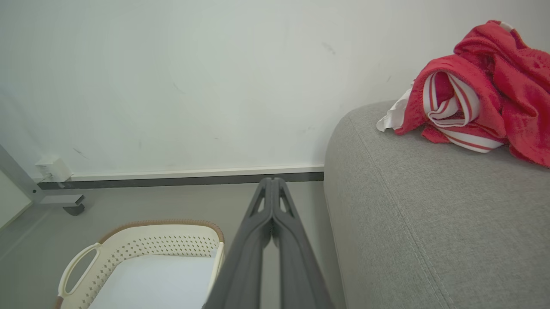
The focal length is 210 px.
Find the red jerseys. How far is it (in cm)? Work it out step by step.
Location: (468, 89)
Edges: (462, 147), (490, 20)
Size in pixels = sqrt((490 - 462)^2 + (147 - 20)^2) = 130 px
Actual size ≈ 15.3 cm
Depth = focal length * actual size / size in pixels = 210 * 15.3 / 130 = 24.7 cm
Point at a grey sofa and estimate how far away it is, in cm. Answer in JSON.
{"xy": [429, 206], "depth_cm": 22.7}
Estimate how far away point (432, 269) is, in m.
0.189
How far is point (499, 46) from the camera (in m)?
0.220
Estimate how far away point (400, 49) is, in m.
0.503
